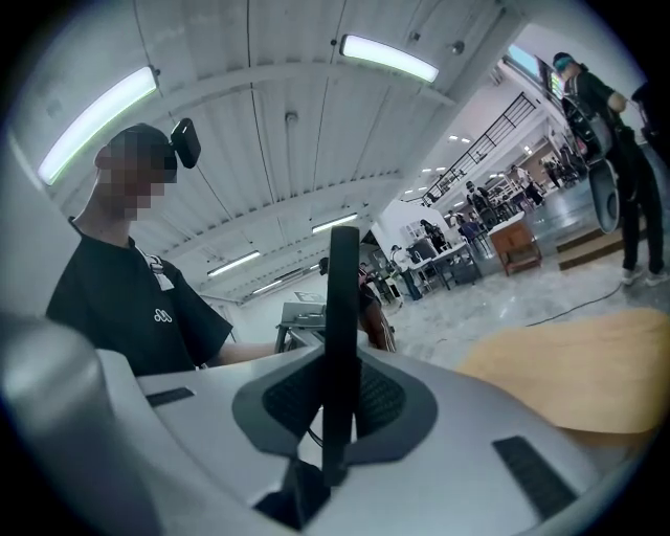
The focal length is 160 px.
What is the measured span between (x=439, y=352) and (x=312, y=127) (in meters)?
2.77

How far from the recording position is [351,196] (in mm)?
3072

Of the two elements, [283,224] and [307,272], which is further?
[307,272]

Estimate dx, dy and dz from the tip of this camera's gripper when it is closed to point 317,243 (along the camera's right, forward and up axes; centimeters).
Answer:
(-59.1, 401.3, 69.1)

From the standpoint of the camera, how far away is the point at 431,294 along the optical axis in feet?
10.43

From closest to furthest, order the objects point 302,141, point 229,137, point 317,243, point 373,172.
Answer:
point 229,137 < point 302,141 < point 373,172 < point 317,243

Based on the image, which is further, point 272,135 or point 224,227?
point 224,227

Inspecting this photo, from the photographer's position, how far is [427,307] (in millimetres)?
2709

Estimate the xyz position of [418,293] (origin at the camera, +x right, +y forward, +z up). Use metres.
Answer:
(1.818, 3.453, -0.612)

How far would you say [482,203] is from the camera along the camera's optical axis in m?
2.48

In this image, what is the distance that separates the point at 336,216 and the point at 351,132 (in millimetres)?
1994

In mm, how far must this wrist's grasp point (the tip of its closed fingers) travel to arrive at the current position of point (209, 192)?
2195

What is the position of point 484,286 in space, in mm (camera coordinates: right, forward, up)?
(2251, 1965, -295)

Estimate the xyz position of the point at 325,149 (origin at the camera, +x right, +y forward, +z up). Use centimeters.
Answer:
(-19.7, 174.9, 152.1)

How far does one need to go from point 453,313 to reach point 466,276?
116.4cm

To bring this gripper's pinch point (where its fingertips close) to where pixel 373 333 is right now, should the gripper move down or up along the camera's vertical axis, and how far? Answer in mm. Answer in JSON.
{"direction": "down", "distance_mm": 787}

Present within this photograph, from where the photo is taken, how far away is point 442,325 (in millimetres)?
1846

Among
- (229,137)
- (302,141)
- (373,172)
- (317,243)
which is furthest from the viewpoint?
(317,243)

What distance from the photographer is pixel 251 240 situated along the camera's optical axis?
8.858 ft

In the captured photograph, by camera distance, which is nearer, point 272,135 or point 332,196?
point 272,135

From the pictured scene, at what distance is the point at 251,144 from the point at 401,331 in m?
3.21

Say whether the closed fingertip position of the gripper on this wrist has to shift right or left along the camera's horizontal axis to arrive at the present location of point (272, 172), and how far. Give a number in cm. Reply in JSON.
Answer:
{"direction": "left", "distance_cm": 83.0}

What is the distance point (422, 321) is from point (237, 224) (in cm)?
319.5

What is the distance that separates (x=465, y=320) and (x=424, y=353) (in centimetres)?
66.0

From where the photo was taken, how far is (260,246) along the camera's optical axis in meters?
3.06

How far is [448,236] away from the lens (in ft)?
10.52

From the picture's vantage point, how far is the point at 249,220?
6.837 ft
